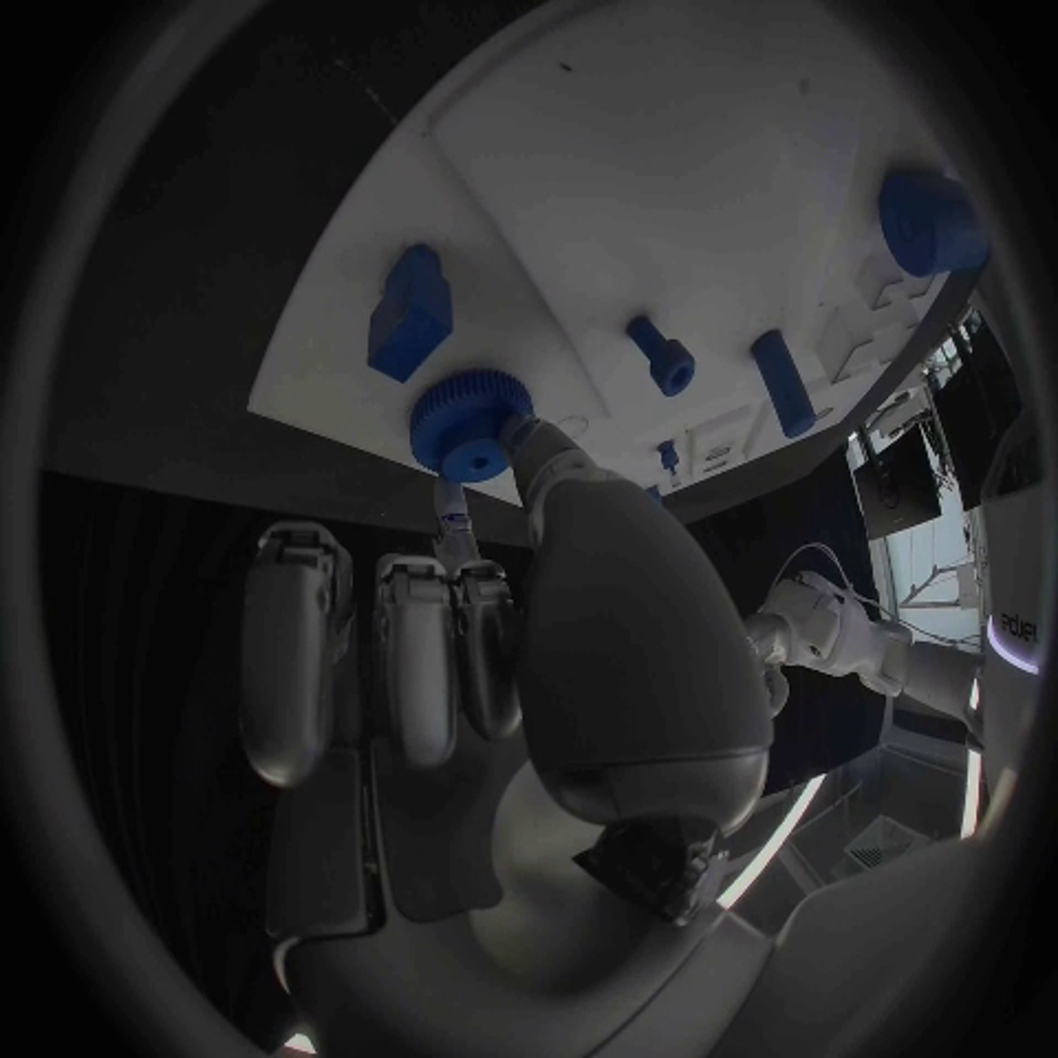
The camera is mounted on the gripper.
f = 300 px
Edge to edge, the blue gear at pixel (457,424) spans 3.6 centimetres.
